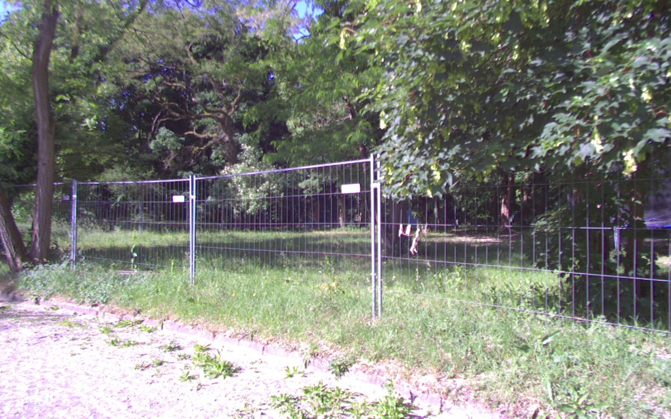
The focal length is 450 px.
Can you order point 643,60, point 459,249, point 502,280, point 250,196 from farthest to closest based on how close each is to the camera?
1. point 250,196
2. point 459,249
3. point 502,280
4. point 643,60

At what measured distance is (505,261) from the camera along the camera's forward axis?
1068 cm

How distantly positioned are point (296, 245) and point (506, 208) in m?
12.3

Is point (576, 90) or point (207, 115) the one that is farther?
point (207, 115)

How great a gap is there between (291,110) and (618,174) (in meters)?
7.22

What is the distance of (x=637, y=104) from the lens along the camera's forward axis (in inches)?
110

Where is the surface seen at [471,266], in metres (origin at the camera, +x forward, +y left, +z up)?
(9.63, -2.95, -1.20)

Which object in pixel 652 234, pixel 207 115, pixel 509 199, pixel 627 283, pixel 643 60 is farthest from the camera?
pixel 207 115

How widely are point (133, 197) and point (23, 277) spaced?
1033 inches

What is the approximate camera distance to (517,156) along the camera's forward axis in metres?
3.27

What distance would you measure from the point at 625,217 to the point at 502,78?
8.70 ft

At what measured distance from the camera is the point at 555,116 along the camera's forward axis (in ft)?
10.1

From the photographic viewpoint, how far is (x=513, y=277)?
7.90 meters

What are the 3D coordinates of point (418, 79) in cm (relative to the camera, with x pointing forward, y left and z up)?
(316, -59, 90)

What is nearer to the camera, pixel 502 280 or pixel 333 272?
pixel 502 280

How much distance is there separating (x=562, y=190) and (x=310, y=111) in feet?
30.1

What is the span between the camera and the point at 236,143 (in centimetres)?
3101

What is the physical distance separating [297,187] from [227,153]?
532cm

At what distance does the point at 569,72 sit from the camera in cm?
290

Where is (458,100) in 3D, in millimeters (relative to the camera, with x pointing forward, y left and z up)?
(3503, -977, 838)

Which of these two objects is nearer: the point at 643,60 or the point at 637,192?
the point at 643,60

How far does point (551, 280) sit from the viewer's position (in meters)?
7.54

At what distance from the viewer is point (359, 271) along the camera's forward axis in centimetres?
929
